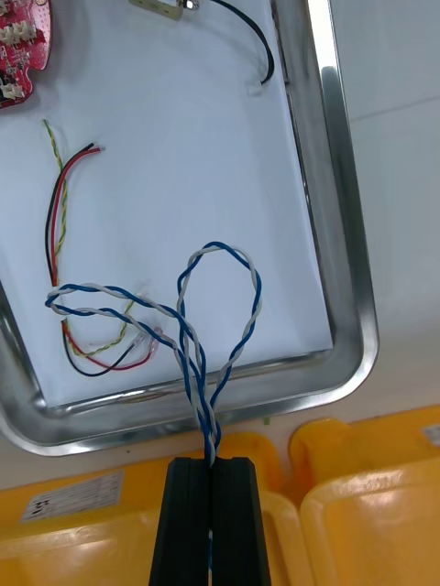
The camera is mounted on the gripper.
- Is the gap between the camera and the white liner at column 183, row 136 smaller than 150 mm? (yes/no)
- No
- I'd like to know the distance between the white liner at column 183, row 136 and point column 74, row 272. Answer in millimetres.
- 113 mm
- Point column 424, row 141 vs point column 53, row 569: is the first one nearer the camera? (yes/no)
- Yes
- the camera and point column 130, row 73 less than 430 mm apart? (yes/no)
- Yes
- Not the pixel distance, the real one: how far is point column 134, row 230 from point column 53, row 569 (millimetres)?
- 308 mm
